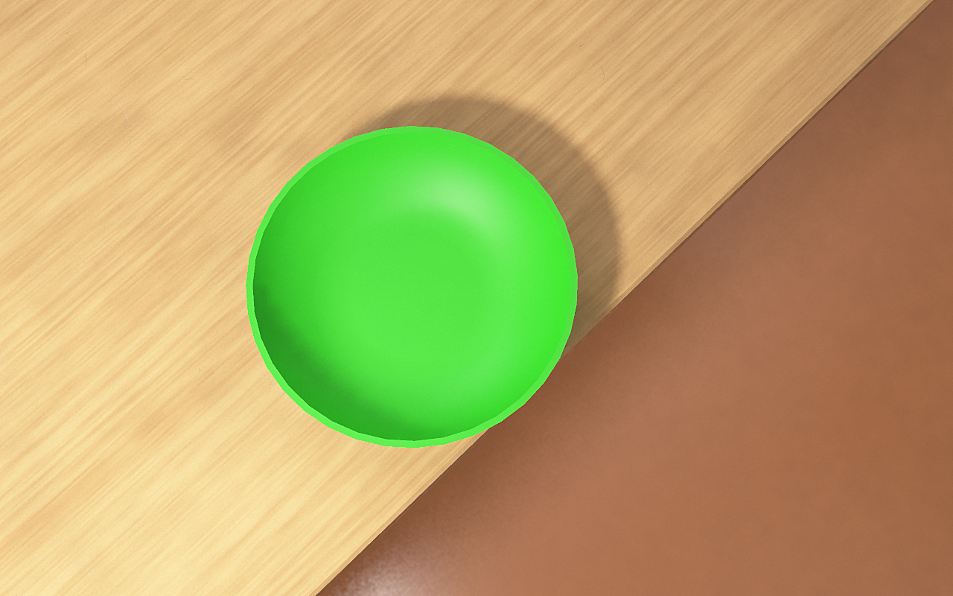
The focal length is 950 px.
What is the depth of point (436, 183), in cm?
44.9
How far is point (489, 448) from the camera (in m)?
1.255
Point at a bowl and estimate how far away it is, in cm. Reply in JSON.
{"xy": [412, 287], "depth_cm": 44.5}
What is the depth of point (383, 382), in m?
0.433
